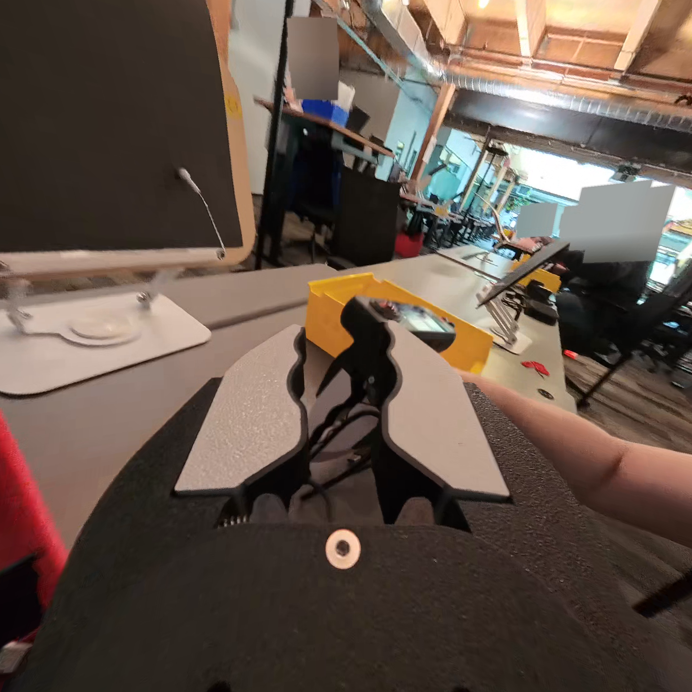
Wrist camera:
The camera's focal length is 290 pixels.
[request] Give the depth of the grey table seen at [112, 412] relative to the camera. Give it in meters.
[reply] About 0.298 m from the camera.
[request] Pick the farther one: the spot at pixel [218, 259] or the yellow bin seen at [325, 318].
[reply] The yellow bin seen at [325, 318] is more distant.
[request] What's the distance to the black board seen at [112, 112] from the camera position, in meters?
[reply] I'd estimate 0.264 m.
